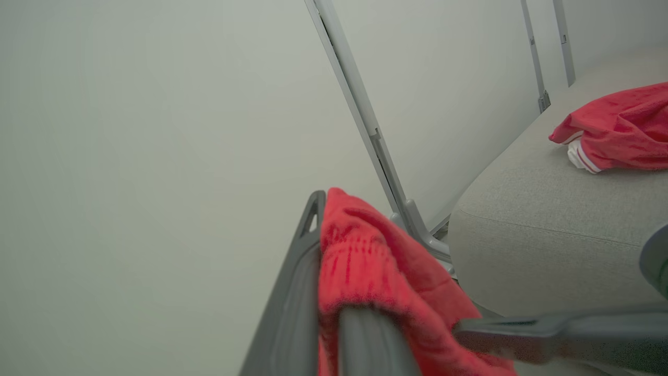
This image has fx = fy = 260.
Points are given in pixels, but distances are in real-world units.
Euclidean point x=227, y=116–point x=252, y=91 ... 3.1 inches.
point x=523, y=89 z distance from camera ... 47.1 inches.
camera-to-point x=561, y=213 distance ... 14.8 inches.
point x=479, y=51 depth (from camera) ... 38.8 inches.
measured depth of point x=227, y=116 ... 20.7 inches.
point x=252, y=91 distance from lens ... 21.7 inches.
